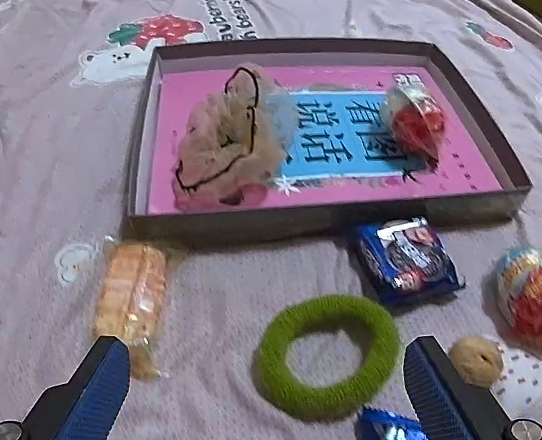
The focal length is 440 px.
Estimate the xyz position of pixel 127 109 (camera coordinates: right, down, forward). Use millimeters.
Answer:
(-135, -104, 394)

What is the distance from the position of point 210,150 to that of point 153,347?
14.5cm

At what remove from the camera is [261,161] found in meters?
0.30

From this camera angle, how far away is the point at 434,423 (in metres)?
0.09

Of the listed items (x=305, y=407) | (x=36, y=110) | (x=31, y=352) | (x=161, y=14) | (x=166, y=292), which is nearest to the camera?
(x=305, y=407)

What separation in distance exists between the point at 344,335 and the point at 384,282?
0.04 metres

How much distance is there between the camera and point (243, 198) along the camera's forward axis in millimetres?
322

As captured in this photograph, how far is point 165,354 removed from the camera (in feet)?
0.80

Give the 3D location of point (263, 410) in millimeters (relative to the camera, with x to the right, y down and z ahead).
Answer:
(-4, 101, 220)

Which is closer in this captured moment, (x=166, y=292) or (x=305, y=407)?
(x=305, y=407)

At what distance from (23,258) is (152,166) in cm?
12.2

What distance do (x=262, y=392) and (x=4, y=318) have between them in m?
0.17

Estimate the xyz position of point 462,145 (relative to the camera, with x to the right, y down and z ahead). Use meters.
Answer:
(0.172, -0.067, 0.368)

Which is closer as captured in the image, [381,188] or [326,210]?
[326,210]

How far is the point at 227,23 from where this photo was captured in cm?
50.8

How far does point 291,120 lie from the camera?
1.053 ft

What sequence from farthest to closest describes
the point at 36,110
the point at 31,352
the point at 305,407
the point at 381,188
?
1. the point at 36,110
2. the point at 381,188
3. the point at 31,352
4. the point at 305,407

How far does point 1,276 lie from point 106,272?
0.299 feet

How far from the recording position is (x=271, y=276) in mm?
284

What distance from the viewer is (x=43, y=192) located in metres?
0.32

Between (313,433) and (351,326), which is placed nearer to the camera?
(313,433)

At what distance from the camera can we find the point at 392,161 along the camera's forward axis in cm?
35.3

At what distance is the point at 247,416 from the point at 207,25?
45.6cm
